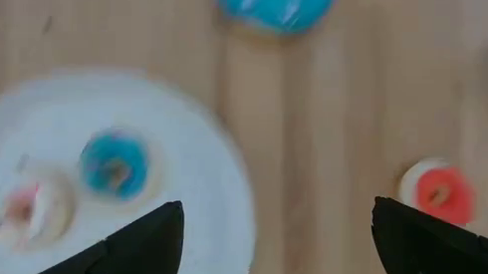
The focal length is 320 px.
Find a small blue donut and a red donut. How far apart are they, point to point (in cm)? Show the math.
Small blue donut: at (114, 164), depth ≈ 19.8 cm
Red donut: at (435, 192), depth ≈ 21.8 cm
Offset across the image ≈ 21.1 cm
Depth offset = 21.8 - 19.8 = 2.0 cm
Distance = sqrt(offset across the image^2 + depth offset^2) = sqrt(21.1^2 + 2.0^2) = 21.2 cm
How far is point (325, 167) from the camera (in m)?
0.23
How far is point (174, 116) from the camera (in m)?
0.21
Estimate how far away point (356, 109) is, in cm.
23.6
